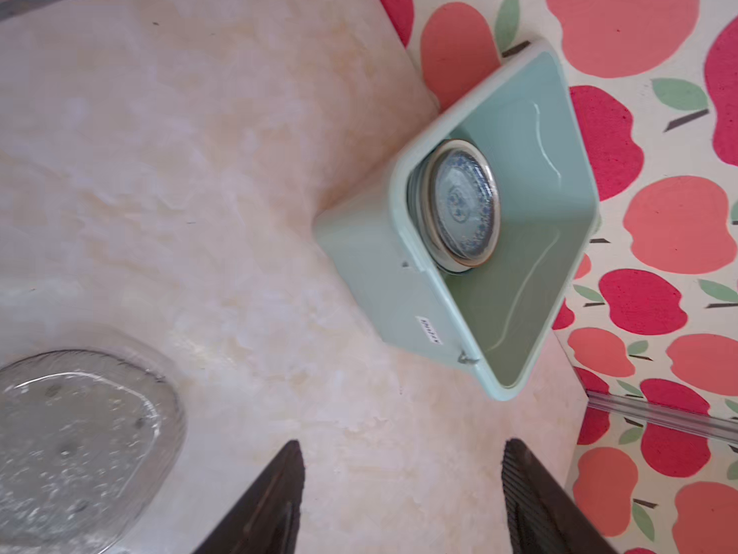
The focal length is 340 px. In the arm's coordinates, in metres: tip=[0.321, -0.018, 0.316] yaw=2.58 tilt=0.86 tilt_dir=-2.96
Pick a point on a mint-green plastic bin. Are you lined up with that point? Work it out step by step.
Mint-green plastic bin: at (451, 312)
Where the gripper would land if lowered straight down: (196, 338)
Offset right in the picture ≈ 0.152 m
Offset up in the picture ≈ 0.026 m
Picture right, in the arm's axes = (cos(yaw), sin(yaw)) = (cos(2.58), sin(2.58)) = (-0.846, 0.533)
Picture up, in the arm's axes = (-sin(yaw), cos(yaw)) = (-0.533, -0.846)
Move = offset right × picture right + offset up × picture up = 0.152 × (-0.846, 0.533) + 0.026 × (-0.533, -0.846) = (-0.142, 0.059) m
New position = tip + move = (0.321, -0.018) + (-0.142, 0.059) = (0.179, 0.041) m
Length of the move = √((-0.142)² + 0.059²) = 0.154 m
Lined up (within 0.02 m)? 0.154 ≥ 0.02, so no
